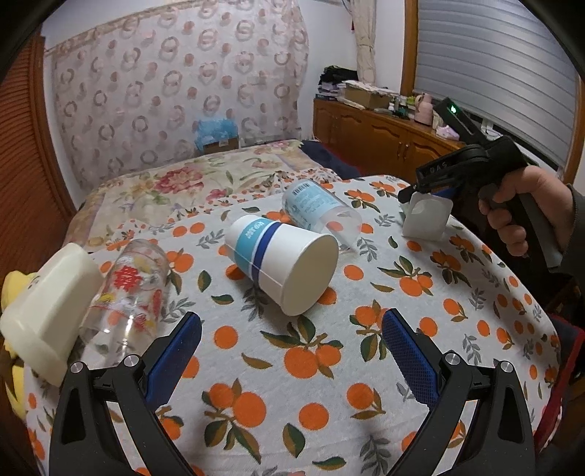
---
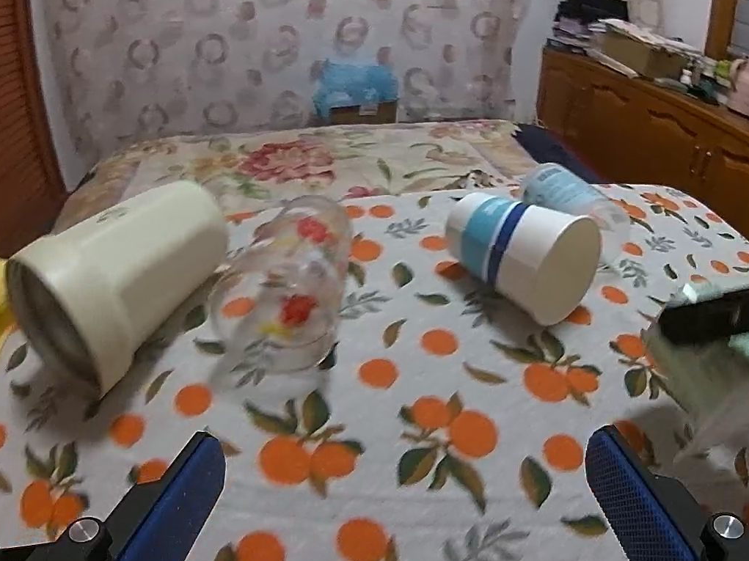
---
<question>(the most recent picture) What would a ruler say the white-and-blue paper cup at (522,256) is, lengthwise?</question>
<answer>10.1 centimetres or so.</answer>
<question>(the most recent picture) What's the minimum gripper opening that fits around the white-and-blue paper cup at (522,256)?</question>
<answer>Probably around 6.0 centimetres.</answer>
